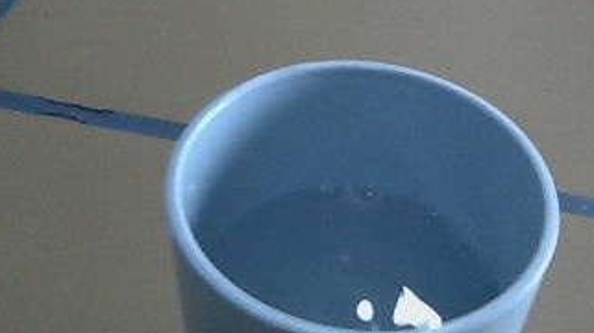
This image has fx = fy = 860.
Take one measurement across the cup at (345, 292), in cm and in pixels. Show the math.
Actual span ≈ 6.6 cm
Edge pixels: (180, 292), (535, 292)
Span in pixels = 535 - 180 = 355 px
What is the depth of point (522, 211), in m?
0.188
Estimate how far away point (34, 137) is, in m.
0.315
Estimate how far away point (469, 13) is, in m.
0.424
